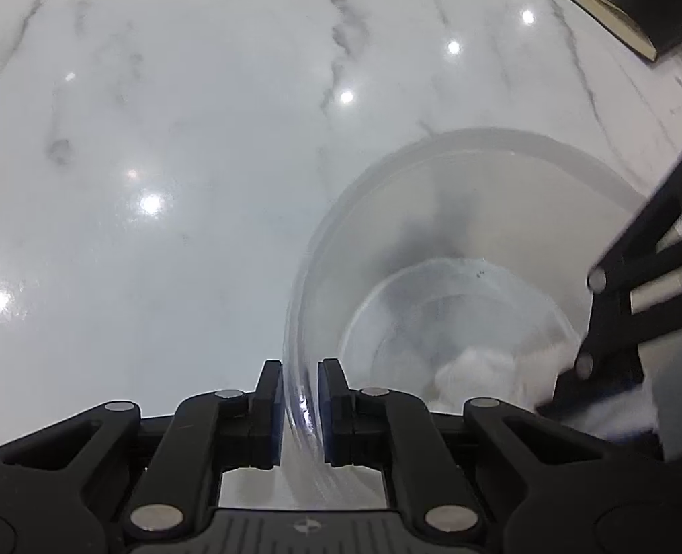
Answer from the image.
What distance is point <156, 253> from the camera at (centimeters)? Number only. 21.9
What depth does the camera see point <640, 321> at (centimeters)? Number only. 12.6
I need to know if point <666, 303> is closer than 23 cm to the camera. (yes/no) Yes.
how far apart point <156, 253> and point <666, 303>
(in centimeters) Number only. 20.3
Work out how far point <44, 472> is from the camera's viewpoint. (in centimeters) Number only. 6.4
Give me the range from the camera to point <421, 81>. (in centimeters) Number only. 28.4
